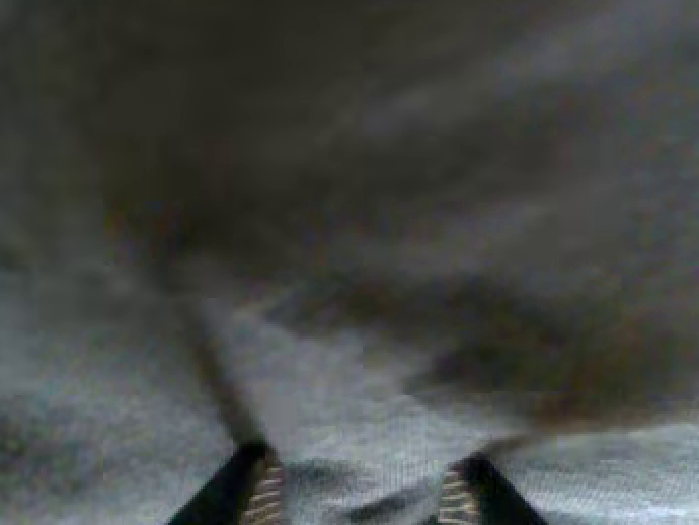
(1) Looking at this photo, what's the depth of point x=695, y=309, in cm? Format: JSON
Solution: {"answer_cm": 7.7}
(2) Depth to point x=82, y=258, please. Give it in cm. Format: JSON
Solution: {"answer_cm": 7.1}
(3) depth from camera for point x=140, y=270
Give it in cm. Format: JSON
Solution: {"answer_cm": 7.2}
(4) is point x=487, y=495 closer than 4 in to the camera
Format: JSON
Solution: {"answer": true}
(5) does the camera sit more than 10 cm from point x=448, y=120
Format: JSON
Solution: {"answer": false}
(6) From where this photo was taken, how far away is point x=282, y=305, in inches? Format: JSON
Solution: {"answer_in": 3.0}
